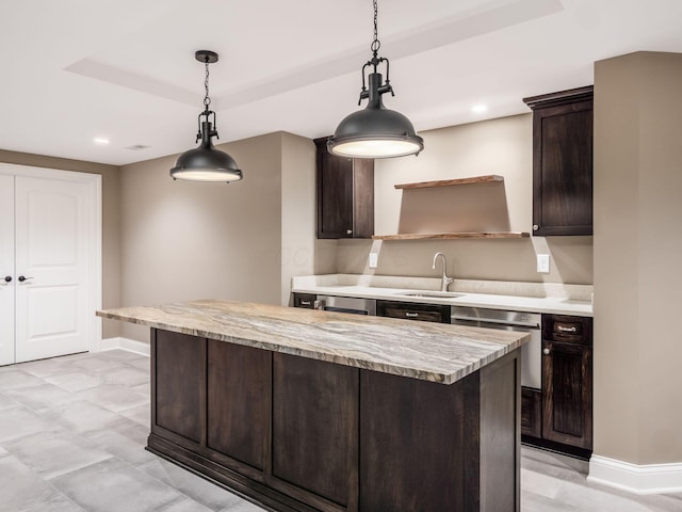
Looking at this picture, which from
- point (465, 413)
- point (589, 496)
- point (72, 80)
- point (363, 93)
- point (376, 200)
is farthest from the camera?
point (376, 200)

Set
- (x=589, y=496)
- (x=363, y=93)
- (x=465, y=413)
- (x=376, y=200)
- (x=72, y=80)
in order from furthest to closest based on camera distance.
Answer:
(x=376, y=200)
(x=72, y=80)
(x=589, y=496)
(x=363, y=93)
(x=465, y=413)

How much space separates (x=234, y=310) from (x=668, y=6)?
2.71 m

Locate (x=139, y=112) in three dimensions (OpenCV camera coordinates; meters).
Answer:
(-1.62, -1.15, 3.81)

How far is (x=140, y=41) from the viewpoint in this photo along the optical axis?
2664mm

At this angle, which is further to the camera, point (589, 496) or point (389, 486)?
point (589, 496)

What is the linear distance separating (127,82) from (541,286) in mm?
3350

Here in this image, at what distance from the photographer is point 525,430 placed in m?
3.13

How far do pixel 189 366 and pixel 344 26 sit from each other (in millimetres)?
2102

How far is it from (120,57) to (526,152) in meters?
2.98

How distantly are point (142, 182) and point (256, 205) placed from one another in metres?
2.15

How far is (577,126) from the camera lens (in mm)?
3188

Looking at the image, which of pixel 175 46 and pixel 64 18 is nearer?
pixel 64 18

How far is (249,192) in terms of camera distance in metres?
4.65

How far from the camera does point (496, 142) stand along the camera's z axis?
3945mm

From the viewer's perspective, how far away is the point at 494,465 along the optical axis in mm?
1908

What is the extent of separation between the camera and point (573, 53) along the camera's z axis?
8.66 ft

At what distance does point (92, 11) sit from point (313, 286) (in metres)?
2.98

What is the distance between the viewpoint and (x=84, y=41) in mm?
2480

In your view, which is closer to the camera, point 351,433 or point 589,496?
point 351,433

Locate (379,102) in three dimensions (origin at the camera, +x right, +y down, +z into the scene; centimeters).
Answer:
(17, -67, 209)

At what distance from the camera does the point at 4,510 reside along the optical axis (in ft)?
7.91

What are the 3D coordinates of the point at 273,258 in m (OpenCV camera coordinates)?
(-0.63, 0.02, 4.43)
